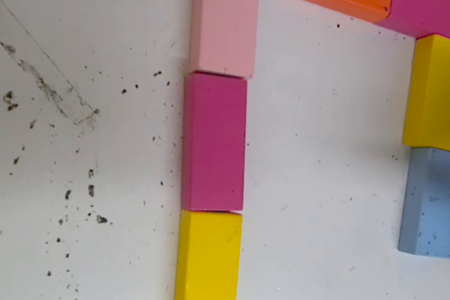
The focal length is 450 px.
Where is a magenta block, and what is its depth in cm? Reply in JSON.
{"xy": [215, 93], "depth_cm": 21.3}
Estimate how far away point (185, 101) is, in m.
0.22
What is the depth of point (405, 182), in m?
0.28
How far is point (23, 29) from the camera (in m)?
0.20
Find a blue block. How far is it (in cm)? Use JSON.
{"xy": [435, 172], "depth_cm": 26.4}
